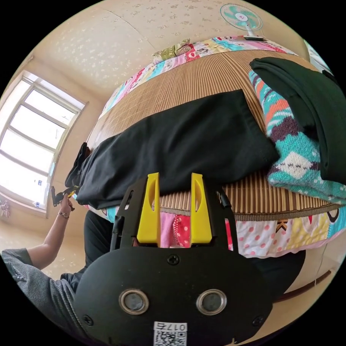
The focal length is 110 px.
Find the depth of the surface at (82,156). Answer: Maybe 67.2 cm.
Seen from the camera, which is farther off, the surface at (114,209) or the surface at (132,236)? Answer: My answer is the surface at (114,209).
How far apart, point to point, are the surface at (240,221) and the surface at (114,209)? Answer: That's roughly 33.6 cm.
How far does the surface at (87,222) lie from the point of view of this shot? Answer: Looks like 42.0 cm.
What is the distance between the camera and the surface at (152,102)? Answer: Somewhere near 42.2 cm.
Measured from the camera, is the surface at (240,221) farther than the surface at (130,243)? (Y/N) Answer: Y.
Please give distance of the surface at (132,236) from the surface at (82,156). Answer: Just about 94.3 cm.
